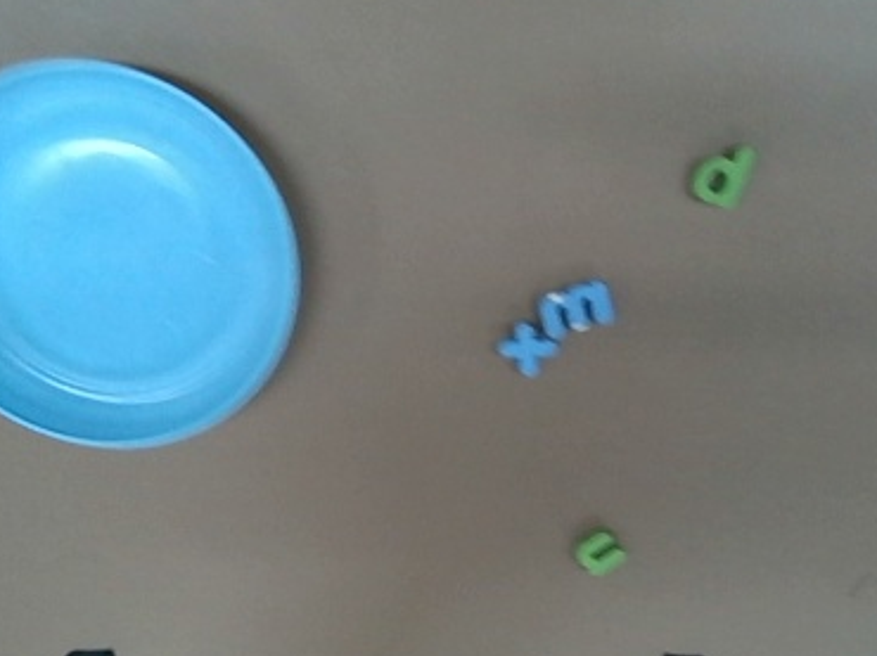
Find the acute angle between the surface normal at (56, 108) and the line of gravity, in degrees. 25
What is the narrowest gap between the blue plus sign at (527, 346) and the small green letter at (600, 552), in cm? 10.9
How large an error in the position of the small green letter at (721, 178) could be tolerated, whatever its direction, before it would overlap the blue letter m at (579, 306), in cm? 6.4
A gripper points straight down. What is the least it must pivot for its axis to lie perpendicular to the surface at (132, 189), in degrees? 0
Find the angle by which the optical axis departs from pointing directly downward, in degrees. 19
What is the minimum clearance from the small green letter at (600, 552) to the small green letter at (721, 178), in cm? 20.1
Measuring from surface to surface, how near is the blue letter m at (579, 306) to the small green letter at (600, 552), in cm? 12.5
